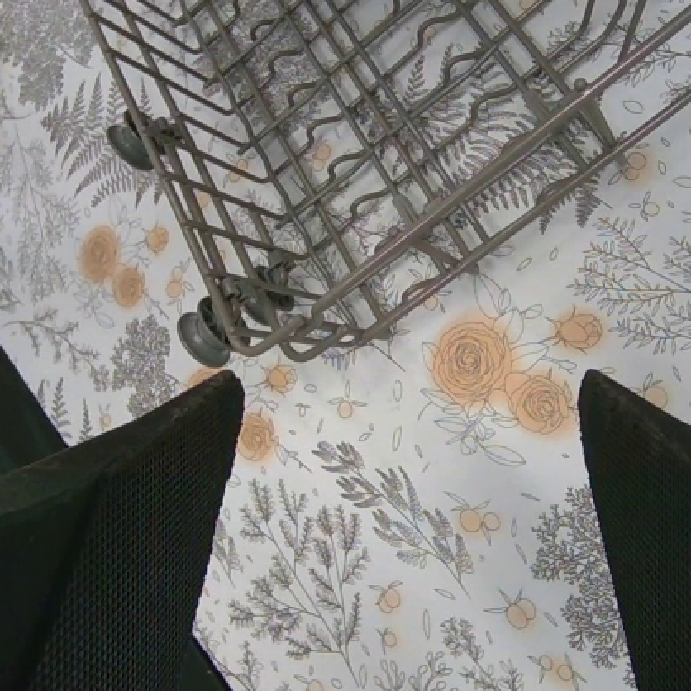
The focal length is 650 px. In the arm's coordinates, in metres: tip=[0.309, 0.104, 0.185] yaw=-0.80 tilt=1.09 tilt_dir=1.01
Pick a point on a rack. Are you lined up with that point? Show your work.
Rack: at (356, 116)
Where the gripper would land if lowered vertically: (569, 399)
Error right in the picture ≈ -0.115 m
Error up in the picture ≈ 0.162 m
Picture right, in the arm's axes = (cos(yaw), sin(yaw)) = (cos(-0.80), sin(-0.80)) = (0.697, -0.717)
Picture up, in the arm's axes = (-sin(yaw), cos(yaw)) = (0.717, 0.697)
Move = error right × picture right + error up × picture up = -0.115 × (0.697, -0.717) + 0.162 × (0.717, 0.697) = (0.036, 0.195) m
Target = tip + move = (0.309, 0.104) + (0.036, 0.195) = (0.345, 0.299) m
Length of the move = √(0.036² + 0.195²) = 0.198 m
Lined up (within 0.02 m)? 0.198 ≥ 0.02, so no
